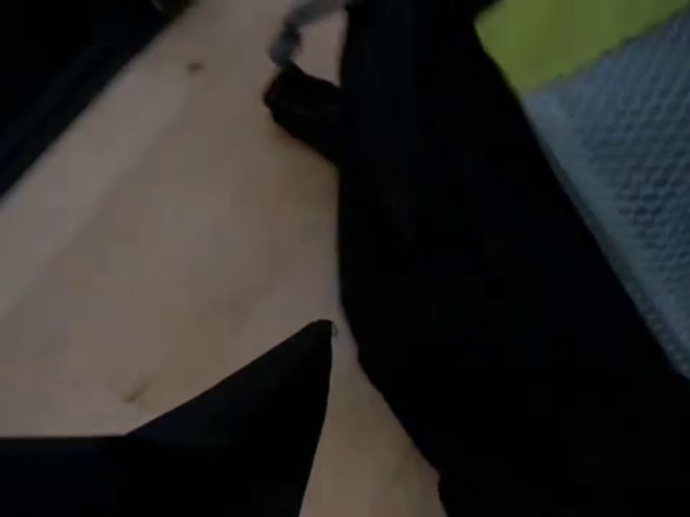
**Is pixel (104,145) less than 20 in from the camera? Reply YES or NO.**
YES

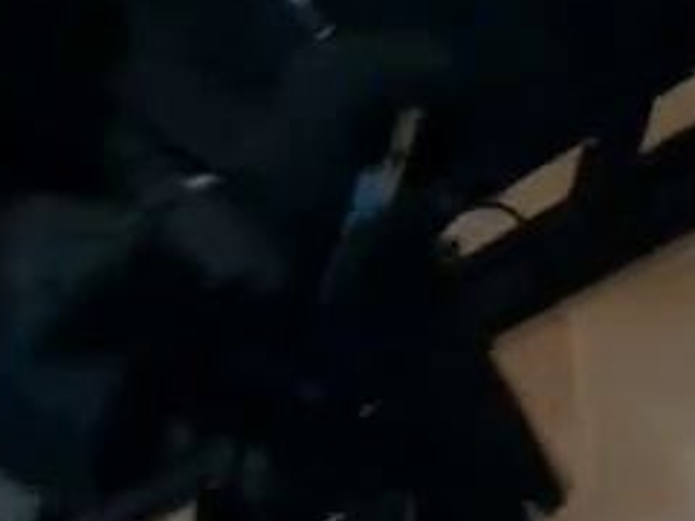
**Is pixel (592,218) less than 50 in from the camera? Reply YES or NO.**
YES

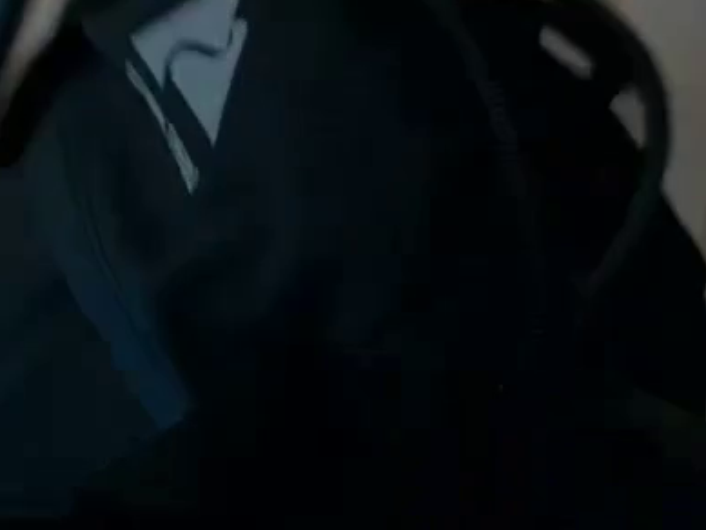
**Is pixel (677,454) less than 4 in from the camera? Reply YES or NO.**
YES

